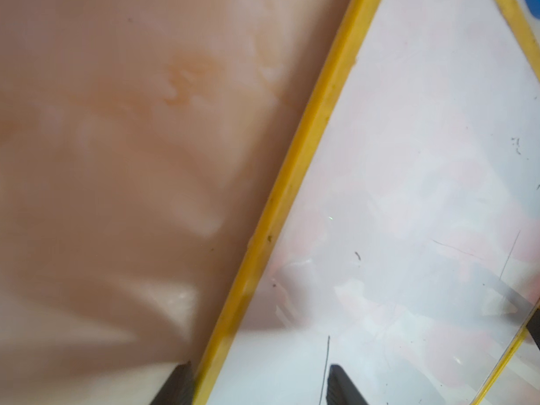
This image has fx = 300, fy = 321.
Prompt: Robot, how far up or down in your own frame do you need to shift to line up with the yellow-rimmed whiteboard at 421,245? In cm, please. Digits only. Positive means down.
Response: -1.5

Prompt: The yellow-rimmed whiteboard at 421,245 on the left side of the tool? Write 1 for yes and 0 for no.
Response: 0

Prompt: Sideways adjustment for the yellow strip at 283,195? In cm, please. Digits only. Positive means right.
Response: +0.6

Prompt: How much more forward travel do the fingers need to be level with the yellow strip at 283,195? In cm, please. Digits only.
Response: 2.4

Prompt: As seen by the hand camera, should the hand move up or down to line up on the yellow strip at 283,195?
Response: up

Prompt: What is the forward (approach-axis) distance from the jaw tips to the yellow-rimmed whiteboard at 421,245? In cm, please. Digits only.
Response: 5.0

